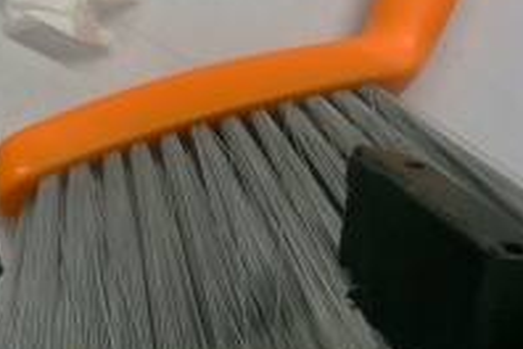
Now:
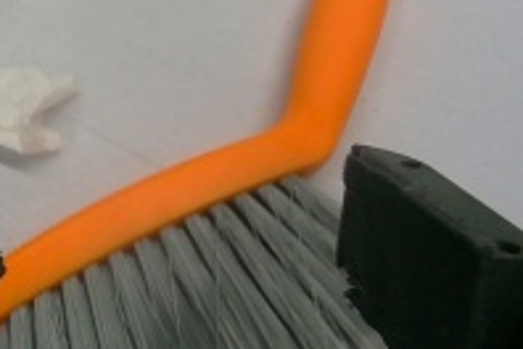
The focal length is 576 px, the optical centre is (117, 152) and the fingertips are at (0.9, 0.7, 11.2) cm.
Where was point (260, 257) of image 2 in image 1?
[335, 163]
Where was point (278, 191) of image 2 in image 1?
[357, 99]
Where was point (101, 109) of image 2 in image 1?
[160, 19]
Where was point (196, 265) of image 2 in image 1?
[260, 162]
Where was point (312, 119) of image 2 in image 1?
[396, 35]
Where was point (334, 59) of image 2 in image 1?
out of view
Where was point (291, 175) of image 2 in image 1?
[373, 84]
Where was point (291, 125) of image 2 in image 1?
[371, 41]
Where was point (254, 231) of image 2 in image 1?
[331, 135]
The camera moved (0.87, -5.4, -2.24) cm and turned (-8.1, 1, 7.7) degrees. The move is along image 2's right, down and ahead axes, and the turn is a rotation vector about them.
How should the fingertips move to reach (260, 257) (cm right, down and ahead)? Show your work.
Same point in image 1: (335, 163)
Lens distortion: small
With the camera's turn undone = (335, 163) rotated by (8.1, -1, -7.7) degrees = (320, 53)
Disparity in y = 53 - 257 = -204 px
Pixels from centre = 53 - 152 = -99 px
Depth = (focal length * move down - pixels from centre * move ahead) / disparity = (576 * (-5.4) - (-99) * (-2.24)) / (-204) = (-3110.4 - 221.76) / (-204) = -3332.16 / (-204) = 16.3 cm
Right of the camera = (x - centre x) * depth / focal length = (260 - 117) * 16.3 / 576 = 4.0 cm
Down from the camera = (y - centre y) * depth / focal length = (257 - 152) * 16.3 / 576 = 3.0 cm
From the fingertips = (right, down, depth) - fingertips = (4.0, 3.0, 16.3) - (0.9, 0.7, 11.2) = (3.1, 2.3, 5.1) cm
If I closed now, would that point be between the fingertips? no
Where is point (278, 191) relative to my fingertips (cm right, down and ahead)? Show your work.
Same point in image 1: (357, 99)
Lens distortion: small
With the camera's turn undone = (357, 99) rotated by (8.1, -1, -7.7) degrees = (337, -16)
Disparity in y = -16 - 191 = -207 px
Pixels from centre = -16 - 152 = -168 px
Depth = (focal length * move down - pixels from centre * move ahead) / disparity = (576 * (-5.4) - (-168) * (-2.24)) / (-207) = (-3110.4 - 376.32) / (-207) = -3486.72 / (-207) = 16.8 cm
Right of the camera = (x - centre x) * depth / focal length = (278 - 117) * 16.8 / 576 = 4.7 cm
Down from the camera = (y - centre y) * depth / focal length = (191 - 152) * 16.8 / 576 = 1.1 cm
From the fingertips = (right, down, depth) - fingertips = (4.7, 1.1, 16.8) - (0.9, 0.7, 11.2) = (3.8, 0.4, 5.6) cm
If I closed now, would that point be between the fingertips? no
